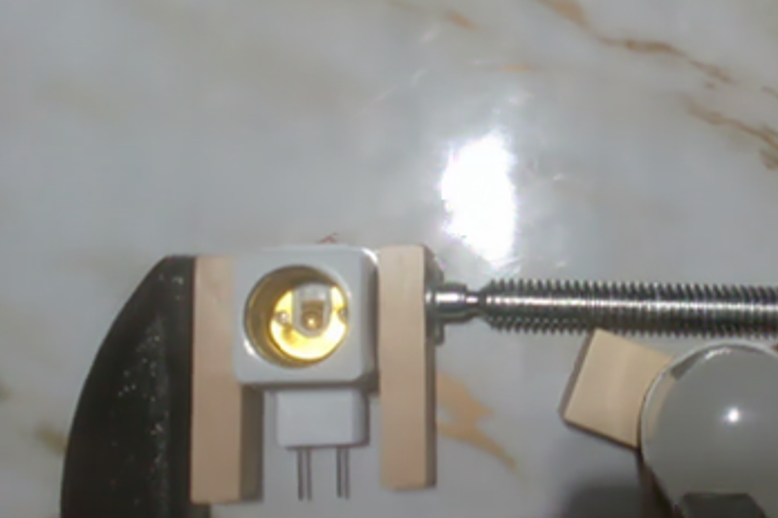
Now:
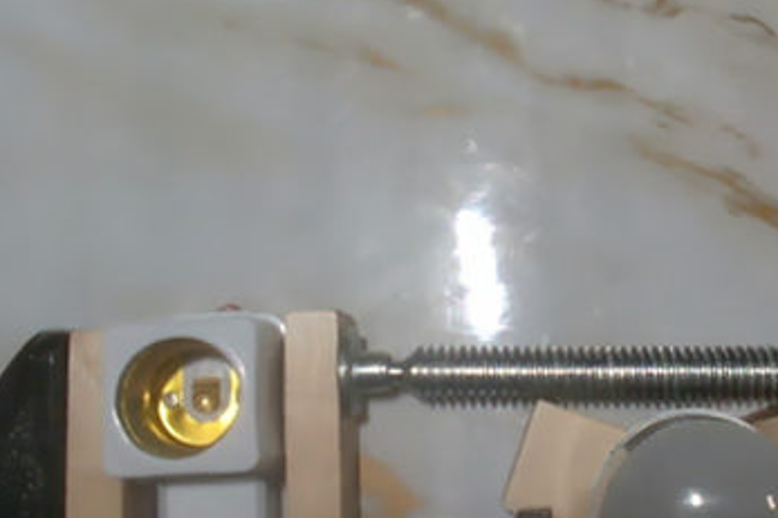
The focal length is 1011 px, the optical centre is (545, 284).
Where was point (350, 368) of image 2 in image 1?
[434, 296]
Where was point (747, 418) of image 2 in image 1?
[775, 348]
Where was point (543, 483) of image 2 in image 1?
[599, 400]
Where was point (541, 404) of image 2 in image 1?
[598, 332]
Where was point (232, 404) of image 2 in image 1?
[334, 324]
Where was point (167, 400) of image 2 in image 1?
[278, 318]
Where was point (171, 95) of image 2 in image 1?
[271, 47]
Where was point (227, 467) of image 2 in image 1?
[334, 377]
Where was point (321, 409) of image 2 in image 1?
[411, 330]
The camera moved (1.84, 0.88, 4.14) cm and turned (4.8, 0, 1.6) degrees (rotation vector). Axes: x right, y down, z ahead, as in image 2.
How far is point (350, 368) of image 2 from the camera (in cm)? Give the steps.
Same point in image 1: (434, 296)
Lens distortion: small
Without the rotation = (434, 296) rotated by (-4.8, 0, -1.6) degrees = (435, 384)
Disparity in x = 435 - 350 = 85 px
Pixels from centre = 435 - 545 = -110 px
Depth = (focal length * move right - pixels from centre * move ahead) / disparity = (1011 * 1.84 - (-110) * 4.14) / 85 = (1860.24 - (-455.4)) / 85 = 2315.64 / 85 = 27.2 cm
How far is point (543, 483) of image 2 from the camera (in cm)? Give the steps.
Same point in image 1: (599, 400)
Lens distortion: small
Without the rotation = (599, 400) rotated by (-4.8, 0, -1.6) degrees = (604, 485)
Disparity in x = 604 - 543 = 61 px
Pixels from centre = 604 - 545 = 59 px
Depth = (focal length * move right - pixels from centre * move ahead) / disparity = (1011 * 1.84 - 59 * 4.14) / 61 = (1860.24 - 244.26) / 61 = 1615.98 / 61 = 26.5 cm
